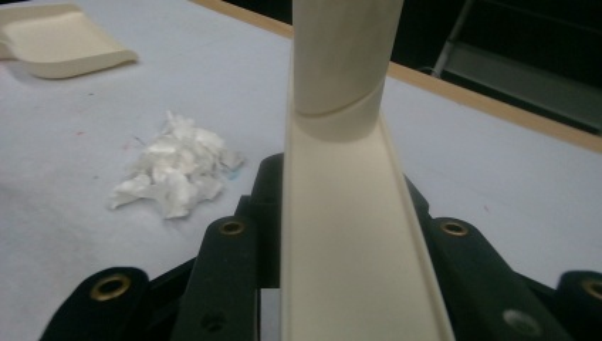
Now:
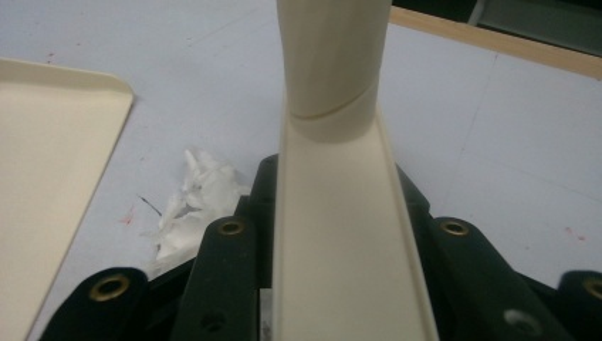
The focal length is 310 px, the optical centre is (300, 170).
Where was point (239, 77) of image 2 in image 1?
[211, 78]
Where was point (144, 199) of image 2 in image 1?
[136, 138]
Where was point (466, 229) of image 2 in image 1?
on the gripper
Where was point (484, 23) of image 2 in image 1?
[448, 70]
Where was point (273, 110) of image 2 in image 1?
[230, 99]
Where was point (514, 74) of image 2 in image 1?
[404, 95]
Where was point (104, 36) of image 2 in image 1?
[118, 41]
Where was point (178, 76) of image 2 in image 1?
[168, 72]
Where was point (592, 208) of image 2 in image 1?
[415, 170]
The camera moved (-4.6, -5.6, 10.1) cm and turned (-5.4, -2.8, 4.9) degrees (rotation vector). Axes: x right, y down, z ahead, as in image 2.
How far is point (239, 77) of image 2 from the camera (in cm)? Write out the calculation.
Same point in image 1: (211, 78)
Lens distortion: small
Corrected for the turn = (211, 78) rotated by (5.4, 2.8, -4.9) degrees = (216, 54)
Shift in x = 216 - 239 = -23 px
Pixels from centre = 216 - 300 = -84 px
Depth = (focal length × move right - pixels from centre × move ahead) / shift = (310 × (-4.6) - (-84) × 10.1) / (-23) = (-1426 - (-848.4)) / (-23) = -577.6 / (-23) = 25.1 cm
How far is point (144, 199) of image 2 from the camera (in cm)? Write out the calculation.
Same point in image 1: (136, 138)
Lens distortion: small
Corrected for the turn = (136, 138) rotated by (5.4, 2.8, -4.9) degrees = (150, 123)
Shift in y = 123 - 199 = -76 px
Pixels from centre = 123 - 170 = -47 px
Depth = (focal length × move down - pixels from centre × move ahead) / shift = (310 × (-5.6) - (-47) × 10.1) / (-76) = (-1736 - (-474.7)) / (-76) = -1261.3 / (-76) = 16.6 cm
